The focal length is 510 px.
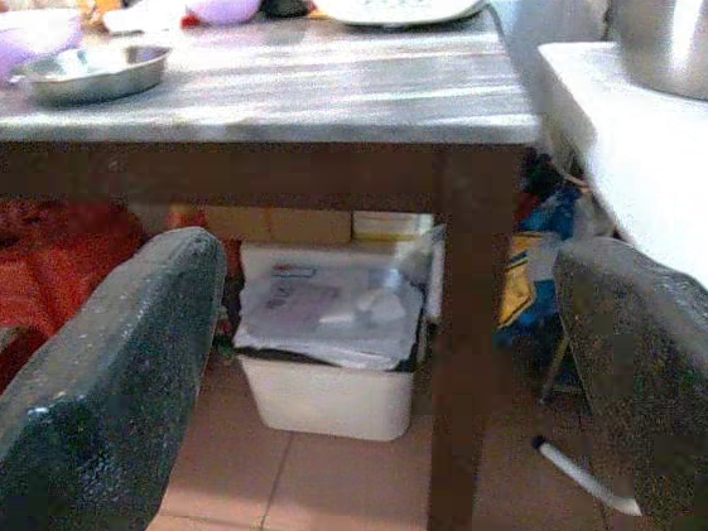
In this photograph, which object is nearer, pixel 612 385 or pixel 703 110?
pixel 612 385

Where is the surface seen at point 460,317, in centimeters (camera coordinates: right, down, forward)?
(10.8, 5.2, 53.0)

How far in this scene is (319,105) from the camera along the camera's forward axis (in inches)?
16.94

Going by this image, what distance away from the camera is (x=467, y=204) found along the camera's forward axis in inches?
17.73

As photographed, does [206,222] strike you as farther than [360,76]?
Yes

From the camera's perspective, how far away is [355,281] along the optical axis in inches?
38.96

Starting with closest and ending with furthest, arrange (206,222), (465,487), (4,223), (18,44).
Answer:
(18,44) → (465,487) → (4,223) → (206,222)

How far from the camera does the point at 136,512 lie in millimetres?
71

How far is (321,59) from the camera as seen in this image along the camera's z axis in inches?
22.99

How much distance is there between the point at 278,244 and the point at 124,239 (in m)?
0.296

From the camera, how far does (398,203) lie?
0.463 metres

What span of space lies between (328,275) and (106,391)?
95.2 centimetres

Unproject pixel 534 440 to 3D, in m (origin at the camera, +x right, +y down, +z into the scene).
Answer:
(0.331, 0.322, 0.958)

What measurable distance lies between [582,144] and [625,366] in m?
0.406

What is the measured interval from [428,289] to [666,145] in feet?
2.119

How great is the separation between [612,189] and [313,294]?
0.666 m

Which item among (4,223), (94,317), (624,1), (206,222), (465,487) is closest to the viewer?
(94,317)

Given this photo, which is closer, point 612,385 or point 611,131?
point 612,385

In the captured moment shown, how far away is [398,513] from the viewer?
882 mm

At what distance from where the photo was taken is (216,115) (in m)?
0.427

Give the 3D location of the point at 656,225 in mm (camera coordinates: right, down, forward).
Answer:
(175, -24, 296)

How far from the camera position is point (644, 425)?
0.245 feet

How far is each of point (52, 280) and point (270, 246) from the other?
1.302ft
